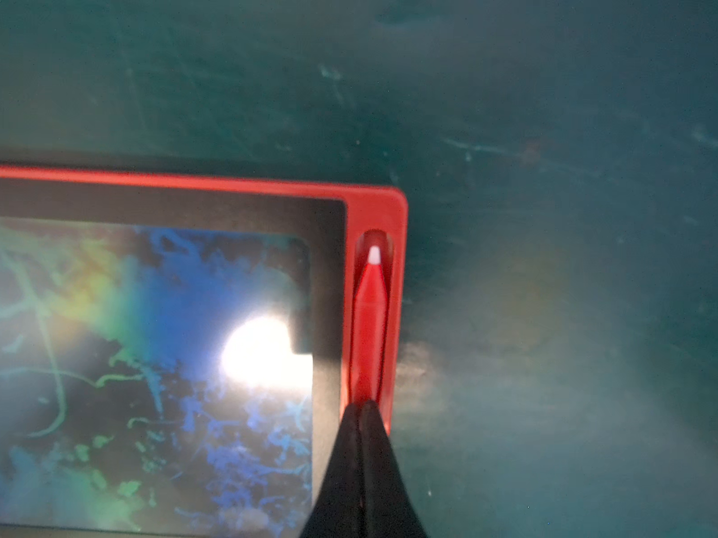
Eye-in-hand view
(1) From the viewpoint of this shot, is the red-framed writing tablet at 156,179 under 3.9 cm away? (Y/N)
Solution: N.
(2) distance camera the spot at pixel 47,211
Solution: 7.5 cm.
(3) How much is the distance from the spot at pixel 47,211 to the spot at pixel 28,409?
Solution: 6.8 cm.
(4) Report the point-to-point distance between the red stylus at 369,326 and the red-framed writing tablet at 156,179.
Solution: 6.3 cm.
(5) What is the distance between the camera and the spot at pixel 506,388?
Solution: 9.8 cm.
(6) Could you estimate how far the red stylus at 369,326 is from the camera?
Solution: 8.1 cm.
